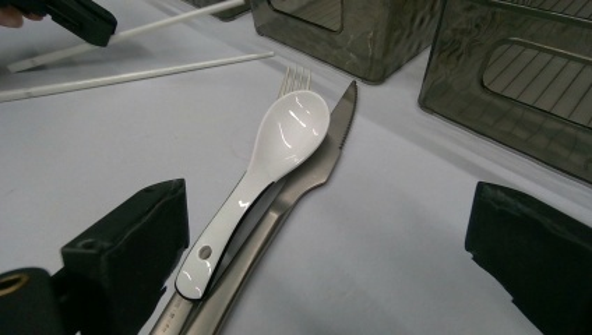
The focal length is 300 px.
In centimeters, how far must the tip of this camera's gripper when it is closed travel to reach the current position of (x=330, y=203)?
5.7

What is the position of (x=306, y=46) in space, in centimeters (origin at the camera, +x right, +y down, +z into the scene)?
(0.9, -10.3, 25.7)

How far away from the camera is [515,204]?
0.228 feet

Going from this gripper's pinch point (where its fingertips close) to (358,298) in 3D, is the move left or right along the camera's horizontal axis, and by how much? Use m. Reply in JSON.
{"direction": "right", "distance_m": 0.019}

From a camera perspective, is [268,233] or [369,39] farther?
[369,39]

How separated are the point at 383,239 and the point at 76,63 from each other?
0.331m

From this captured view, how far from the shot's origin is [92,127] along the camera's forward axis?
0.758ft

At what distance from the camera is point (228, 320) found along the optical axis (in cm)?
13.3

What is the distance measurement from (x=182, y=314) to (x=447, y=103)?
19.0 centimetres

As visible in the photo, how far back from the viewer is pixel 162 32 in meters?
0.324

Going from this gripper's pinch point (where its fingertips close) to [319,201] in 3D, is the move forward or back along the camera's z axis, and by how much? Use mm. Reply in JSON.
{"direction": "forward", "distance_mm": 56}

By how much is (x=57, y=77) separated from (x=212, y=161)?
21.0 cm

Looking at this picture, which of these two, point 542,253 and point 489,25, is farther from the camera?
point 489,25

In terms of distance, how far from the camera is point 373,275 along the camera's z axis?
139 mm

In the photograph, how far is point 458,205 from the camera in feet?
0.517

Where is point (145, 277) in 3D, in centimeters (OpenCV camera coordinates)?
(-3.2, 2.3, 6.4)

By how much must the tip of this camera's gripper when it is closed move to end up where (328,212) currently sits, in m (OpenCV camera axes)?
(0.009, 0.018, 0.051)

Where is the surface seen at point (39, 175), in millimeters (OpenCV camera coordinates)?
(-173, 5, 203)

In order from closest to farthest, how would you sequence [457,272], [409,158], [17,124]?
[457,272] → [409,158] → [17,124]

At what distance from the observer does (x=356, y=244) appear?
0.150m

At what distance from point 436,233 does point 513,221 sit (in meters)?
0.084

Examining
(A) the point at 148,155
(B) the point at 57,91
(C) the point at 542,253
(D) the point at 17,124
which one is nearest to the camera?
(C) the point at 542,253

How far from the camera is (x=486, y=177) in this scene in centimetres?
16.8

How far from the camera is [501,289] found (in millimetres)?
130

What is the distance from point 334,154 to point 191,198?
8.9 centimetres

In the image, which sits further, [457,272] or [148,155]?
[148,155]

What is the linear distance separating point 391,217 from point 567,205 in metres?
0.088
